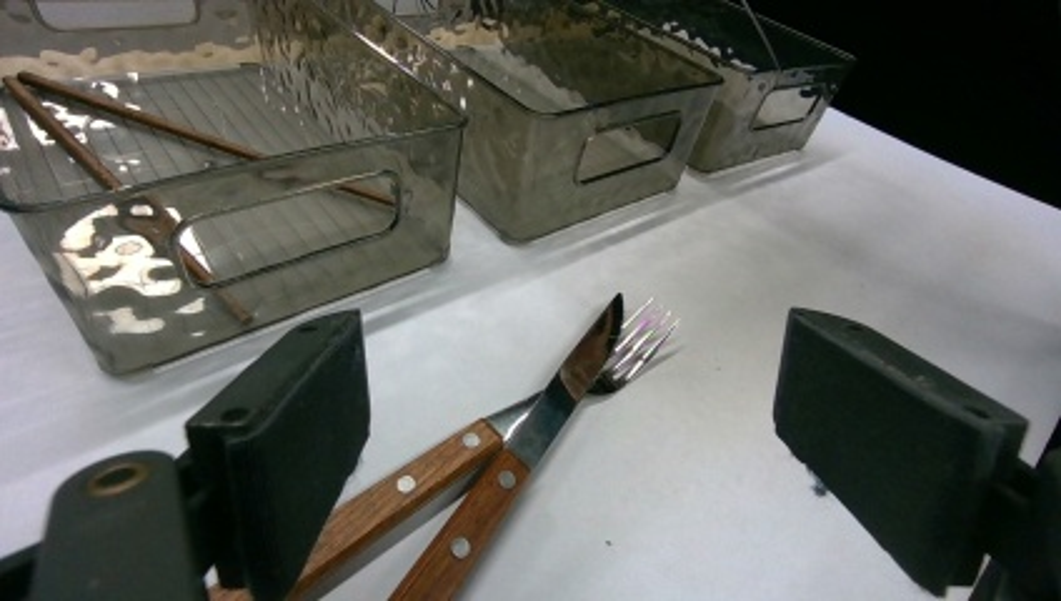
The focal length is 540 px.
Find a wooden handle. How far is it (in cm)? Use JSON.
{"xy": [436, 577], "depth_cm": 15.7}
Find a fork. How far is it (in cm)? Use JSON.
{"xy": [381, 512], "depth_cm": 16.8}
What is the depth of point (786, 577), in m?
0.18
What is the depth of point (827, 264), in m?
0.34
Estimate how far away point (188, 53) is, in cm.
36.9
